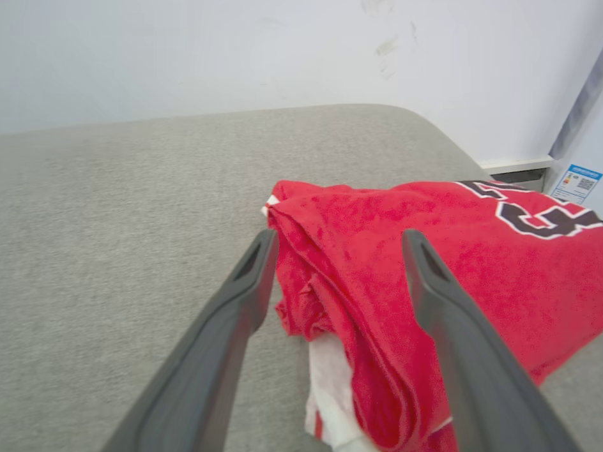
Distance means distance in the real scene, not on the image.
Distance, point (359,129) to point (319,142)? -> 60 millimeters
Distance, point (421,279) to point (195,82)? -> 575 millimeters
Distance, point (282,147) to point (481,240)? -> 206 millimeters
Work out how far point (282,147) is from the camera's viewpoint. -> 312 millimeters
